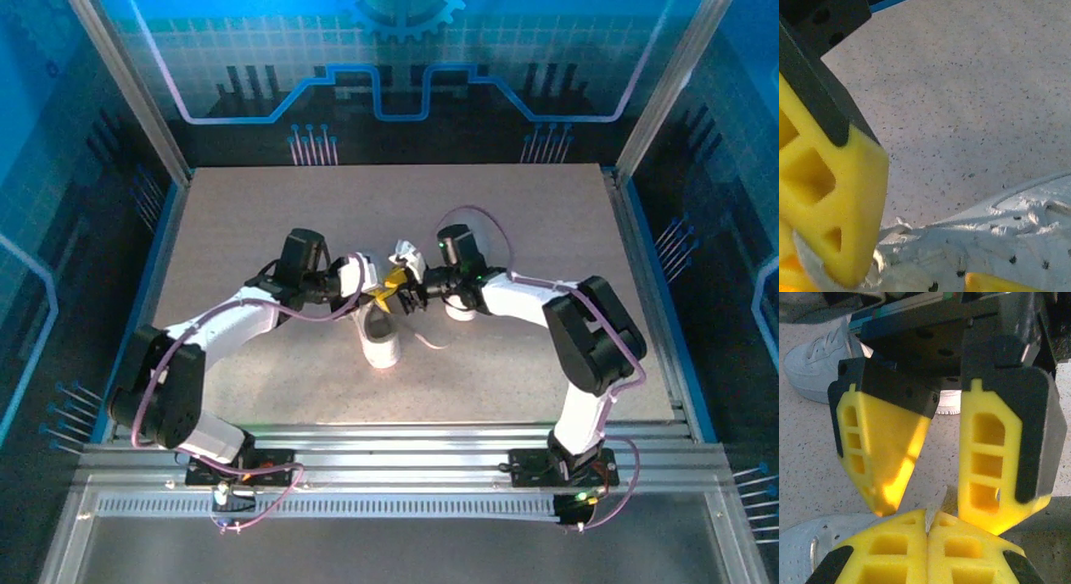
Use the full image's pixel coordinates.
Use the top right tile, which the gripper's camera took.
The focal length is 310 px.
How far are the tips of the gripper jaws from the closed wedge at (839, 260), in mm? Number only.
=> 30
